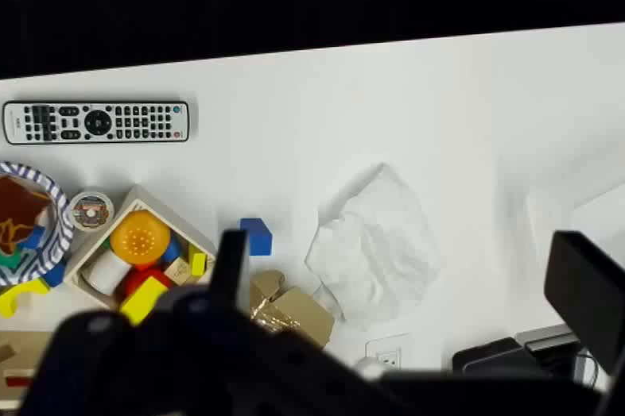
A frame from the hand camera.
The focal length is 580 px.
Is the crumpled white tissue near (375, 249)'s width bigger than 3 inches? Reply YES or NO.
YES
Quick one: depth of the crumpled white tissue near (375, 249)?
About 0.830 meters.
